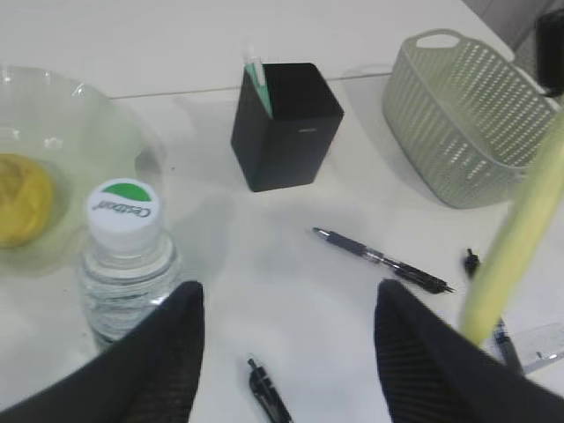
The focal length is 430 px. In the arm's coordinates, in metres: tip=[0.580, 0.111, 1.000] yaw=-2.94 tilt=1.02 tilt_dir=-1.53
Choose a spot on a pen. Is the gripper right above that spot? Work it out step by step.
Pen: at (432, 284)
Where the gripper would land: below the image
Offset right in the image ≈ 0.200 m
Offset up in the image ≈ 0.132 m
Image right, in the arm's axes = (cos(yaw), sin(yaw)) = (cos(-2.94), sin(-2.94)) = (-0.980, -0.200)
Image up, in the arm's axes = (-sin(yaw), cos(yaw)) = (0.200, -0.980)
Move = offset right · image right + offset up · image up = 0.200 · (-0.980, -0.200) + 0.132 · (0.200, -0.980) = (-0.170, -0.169) m
Target = tip + move = (0.580, 0.111) + (-0.170, -0.169) = (0.410, -0.058) m
Length of the move = √((-0.170)² + (-0.169)²) = 0.240 m
Lined up (within 0.02 m)? 0.240 ≥ 0.02, so no
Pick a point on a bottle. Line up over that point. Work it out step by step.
Bottle: at (129, 268)
Where the gripper would land: below the image
Offset right in the image ≈ -0.055 m
Offset up in the image ≈ 0.051 m
Image right, in the arm's axes = (cos(yaw), sin(yaw)) = (cos(-2.94), sin(-2.94)) = (-0.980, -0.200)
Image up, in the arm's axes = (-sin(yaw), cos(yaw)) = (0.200, -0.980)
Move = offset right · image right + offset up · image up = -0.055 · (-0.980, -0.200) + 0.051 · (0.200, -0.980) = (0.064, -0.039) m
Target = tip + move = (0.580, 0.111) + (0.064, -0.039) = (0.644, 0.072) m
Length of the move = √(0.064² + (-0.039)²) = 0.075 m
Already lined up (within 0.02 m)? 0.075 ≥ 0.02, so no
